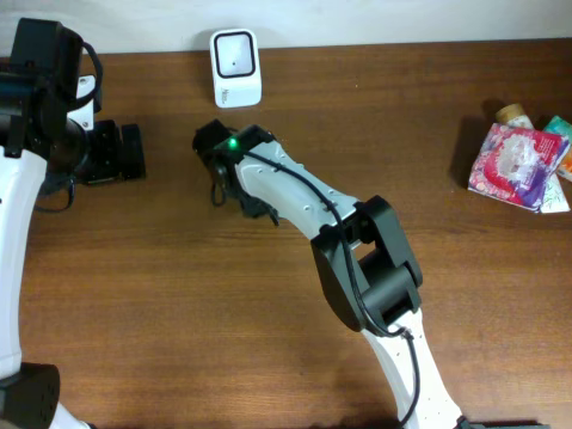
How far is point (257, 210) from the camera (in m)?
0.875
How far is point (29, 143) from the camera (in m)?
0.425
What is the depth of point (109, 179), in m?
0.598
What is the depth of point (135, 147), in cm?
61.5
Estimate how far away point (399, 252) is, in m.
0.568
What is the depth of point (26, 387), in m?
0.432
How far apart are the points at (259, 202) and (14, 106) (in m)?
0.462
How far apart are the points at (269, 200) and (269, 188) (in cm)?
2.9
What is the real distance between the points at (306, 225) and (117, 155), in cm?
21.9
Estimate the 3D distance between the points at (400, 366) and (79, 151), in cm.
41.9
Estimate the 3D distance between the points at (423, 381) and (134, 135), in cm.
43.6
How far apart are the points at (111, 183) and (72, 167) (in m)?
0.062
